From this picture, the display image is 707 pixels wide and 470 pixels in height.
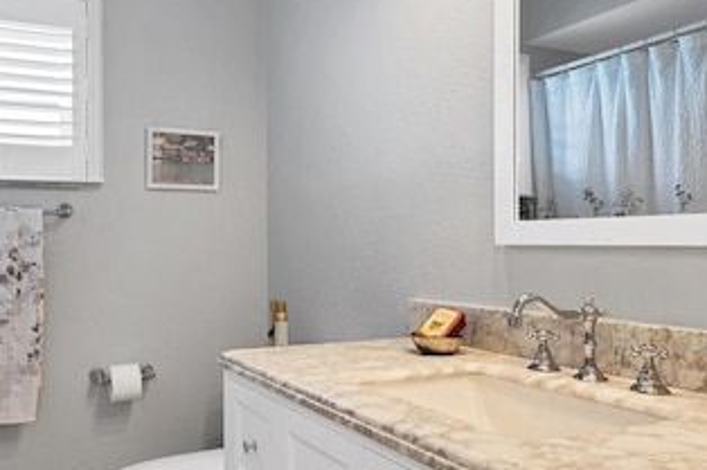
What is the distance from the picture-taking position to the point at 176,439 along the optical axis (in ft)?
7.91

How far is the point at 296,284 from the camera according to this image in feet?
8.01

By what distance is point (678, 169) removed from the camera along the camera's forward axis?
4.12ft

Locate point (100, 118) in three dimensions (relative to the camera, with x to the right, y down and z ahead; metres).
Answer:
(-0.93, -0.43, 2.28)

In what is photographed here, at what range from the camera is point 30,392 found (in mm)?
2056

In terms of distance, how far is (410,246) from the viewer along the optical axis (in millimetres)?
1860

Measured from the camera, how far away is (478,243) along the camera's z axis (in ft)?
5.43

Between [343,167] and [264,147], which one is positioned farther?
[264,147]

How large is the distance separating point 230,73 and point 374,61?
2.72ft

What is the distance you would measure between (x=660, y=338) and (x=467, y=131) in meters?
0.67

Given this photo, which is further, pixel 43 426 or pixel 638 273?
pixel 43 426

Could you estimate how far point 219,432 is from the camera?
249 cm

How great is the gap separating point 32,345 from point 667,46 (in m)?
1.95

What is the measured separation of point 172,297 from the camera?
2433mm

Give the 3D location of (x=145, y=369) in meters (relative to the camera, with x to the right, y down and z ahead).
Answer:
(-0.79, 0.51, 2.33)

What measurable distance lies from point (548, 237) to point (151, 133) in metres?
1.56

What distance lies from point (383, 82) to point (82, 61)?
1.12 metres

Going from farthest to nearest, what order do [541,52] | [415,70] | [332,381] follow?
[415,70]
[541,52]
[332,381]

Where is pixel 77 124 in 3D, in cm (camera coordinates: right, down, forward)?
(-100, -40, 224)

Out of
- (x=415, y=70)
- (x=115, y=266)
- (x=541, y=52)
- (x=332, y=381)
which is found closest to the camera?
(x=332, y=381)

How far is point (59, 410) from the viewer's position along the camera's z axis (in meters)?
2.19

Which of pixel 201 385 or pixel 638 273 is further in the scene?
pixel 201 385

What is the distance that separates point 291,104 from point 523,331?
1.34 metres
